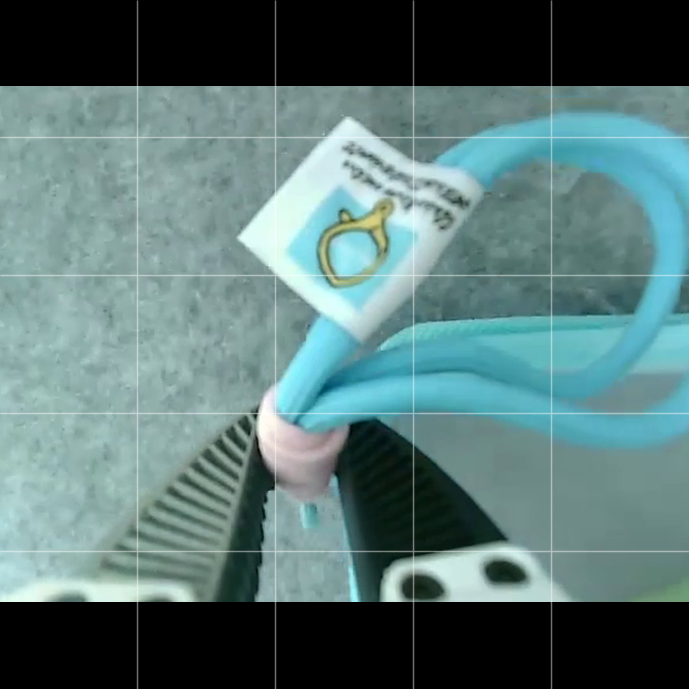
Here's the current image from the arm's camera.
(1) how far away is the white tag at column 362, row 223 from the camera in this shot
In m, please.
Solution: Its depth is about 0.080 metres.
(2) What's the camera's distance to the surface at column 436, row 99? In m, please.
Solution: I'd say 0.155 metres.
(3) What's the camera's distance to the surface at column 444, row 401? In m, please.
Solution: The depth is 0.094 metres.
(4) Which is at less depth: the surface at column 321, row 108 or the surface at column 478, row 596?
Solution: Should be the surface at column 478, row 596.
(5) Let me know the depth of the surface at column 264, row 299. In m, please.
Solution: 0.164 metres, roughly.
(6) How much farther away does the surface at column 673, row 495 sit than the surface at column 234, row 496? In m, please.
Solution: Estimated 0.052 metres.
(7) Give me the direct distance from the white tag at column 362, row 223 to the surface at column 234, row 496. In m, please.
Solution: It's about 0.053 metres.
